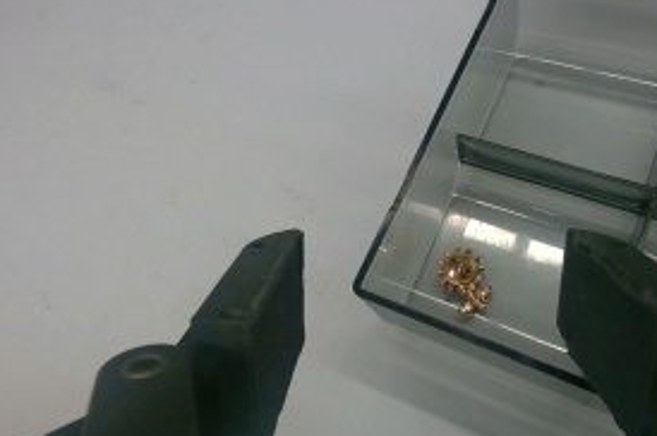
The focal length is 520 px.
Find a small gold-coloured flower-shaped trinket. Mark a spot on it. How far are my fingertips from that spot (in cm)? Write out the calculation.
Where the fingertips would meet: at (426, 267), depth ≈ 11.2 cm
Small gold-coloured flower-shaped trinket: at (463, 281), depth ≈ 16.4 cm
Ahead = object depth - fingertip depth = 16.4 - 11.2 = 5.2 cm
Right of the fingertips ≈ 1.6 cm
Down from the fingertips ≈ 0.8 cm
Distance = √(ahead² + right² + down²) = √(5.2² + 1.6² + 0.8²) = 5.5 cm
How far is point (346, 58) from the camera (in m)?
0.218
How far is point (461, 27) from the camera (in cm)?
21.1
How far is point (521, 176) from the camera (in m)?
0.170
